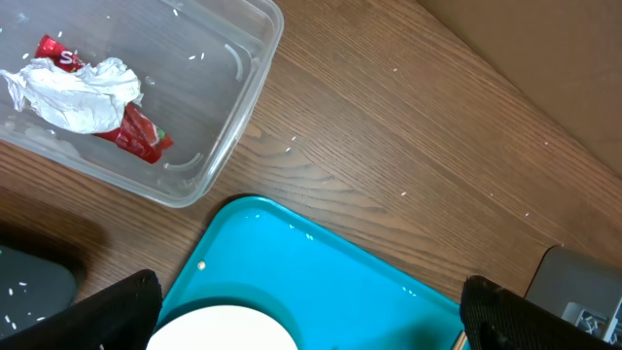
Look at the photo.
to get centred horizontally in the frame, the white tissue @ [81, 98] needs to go right.
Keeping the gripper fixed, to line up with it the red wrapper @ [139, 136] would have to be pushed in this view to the right.
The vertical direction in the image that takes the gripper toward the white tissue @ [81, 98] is up.
